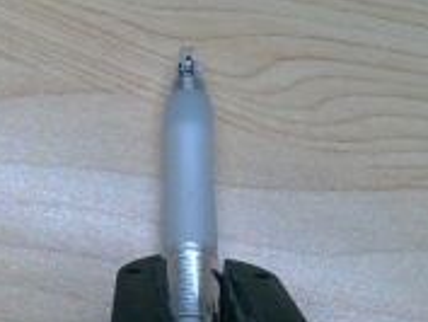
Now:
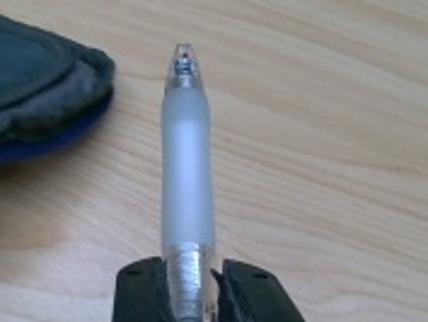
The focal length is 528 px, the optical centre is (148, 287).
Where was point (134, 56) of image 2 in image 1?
out of view
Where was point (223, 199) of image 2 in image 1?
out of view
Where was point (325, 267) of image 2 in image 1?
[255, 31]
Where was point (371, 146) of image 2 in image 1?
out of view
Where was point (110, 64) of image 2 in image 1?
out of view
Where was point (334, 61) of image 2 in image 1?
out of view
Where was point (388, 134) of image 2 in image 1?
out of view
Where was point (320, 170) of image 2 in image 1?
out of view
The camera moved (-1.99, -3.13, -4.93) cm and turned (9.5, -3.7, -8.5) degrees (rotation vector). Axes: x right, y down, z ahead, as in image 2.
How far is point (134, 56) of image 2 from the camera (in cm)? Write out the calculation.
In image 1: out of view, so can't triangulate
Depth by eye ≈ 24.4 cm
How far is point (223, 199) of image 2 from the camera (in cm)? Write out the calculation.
In image 1: out of view, so can't triangulate
Depth by eye ≈ 20.8 cm
